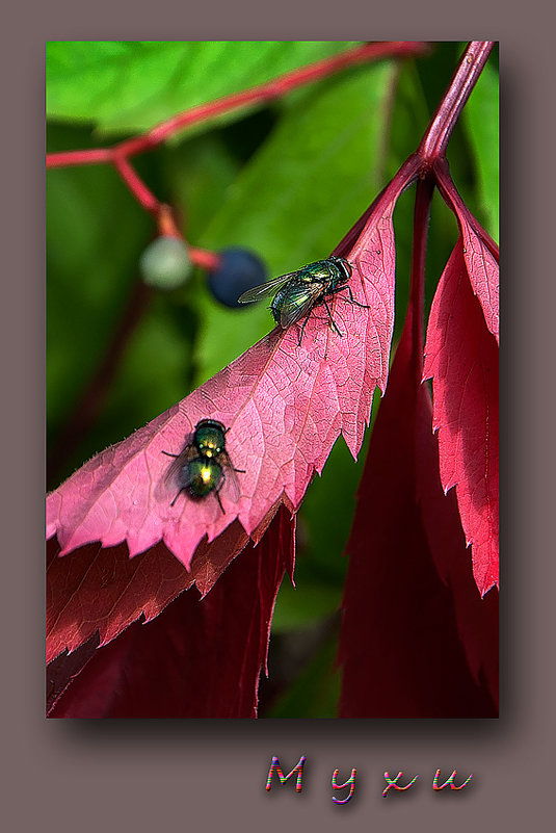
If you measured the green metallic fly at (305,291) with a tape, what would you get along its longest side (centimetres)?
Maybe 1.0cm.
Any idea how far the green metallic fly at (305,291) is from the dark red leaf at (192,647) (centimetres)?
About 3.5cm, straight-line.
